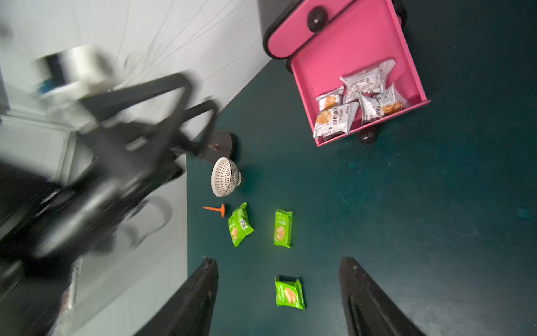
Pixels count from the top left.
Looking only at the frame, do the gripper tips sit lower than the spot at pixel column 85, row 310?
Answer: No.
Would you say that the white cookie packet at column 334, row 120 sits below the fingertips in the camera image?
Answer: No.
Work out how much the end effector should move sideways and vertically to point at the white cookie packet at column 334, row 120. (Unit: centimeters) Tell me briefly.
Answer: Translate 10 cm to the right and 1 cm up.
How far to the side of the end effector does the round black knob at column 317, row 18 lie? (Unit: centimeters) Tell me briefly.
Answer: 6 cm to the right or so.
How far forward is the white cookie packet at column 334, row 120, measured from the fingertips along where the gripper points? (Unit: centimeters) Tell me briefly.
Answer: 26 cm.
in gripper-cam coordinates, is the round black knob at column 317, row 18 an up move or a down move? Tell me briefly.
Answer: Camera frame says up.
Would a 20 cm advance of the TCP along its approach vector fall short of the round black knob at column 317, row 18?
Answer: Yes.
